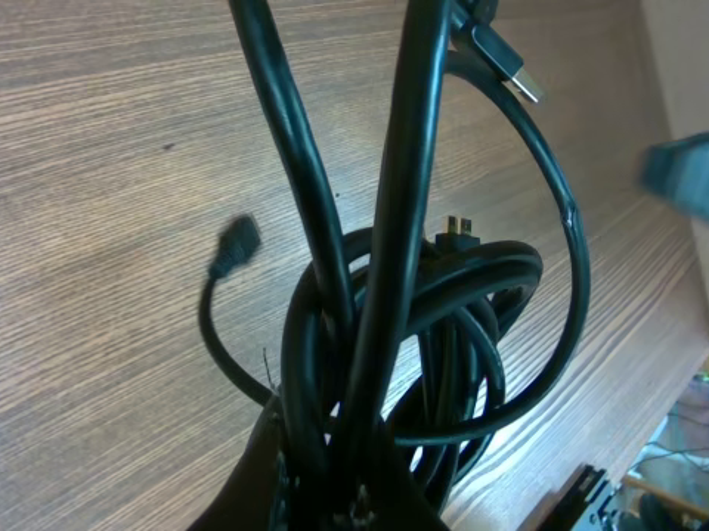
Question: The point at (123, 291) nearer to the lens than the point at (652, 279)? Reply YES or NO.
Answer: YES

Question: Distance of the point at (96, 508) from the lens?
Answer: 25.3 centimetres

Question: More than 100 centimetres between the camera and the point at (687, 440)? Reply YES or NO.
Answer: YES

